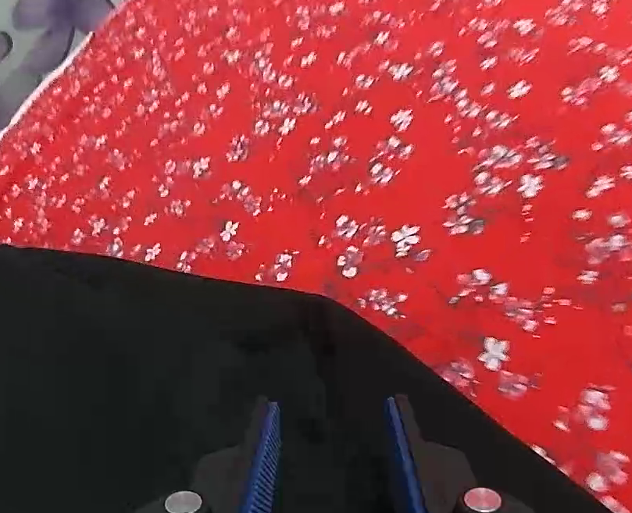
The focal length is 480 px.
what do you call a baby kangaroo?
a baby kangaroo is called a joey.
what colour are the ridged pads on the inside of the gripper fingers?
the ridged pads are blue.
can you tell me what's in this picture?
a gripper with two fingers is over a plain black cloth, next to a red fabric with white and pink flowers.
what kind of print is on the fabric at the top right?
it has a print of small blossoms scattered all over it.
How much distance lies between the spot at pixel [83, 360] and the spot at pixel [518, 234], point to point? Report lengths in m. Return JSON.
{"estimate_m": 0.176}
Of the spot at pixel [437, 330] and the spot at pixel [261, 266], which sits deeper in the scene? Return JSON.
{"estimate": "spot at pixel [261, 266]"}
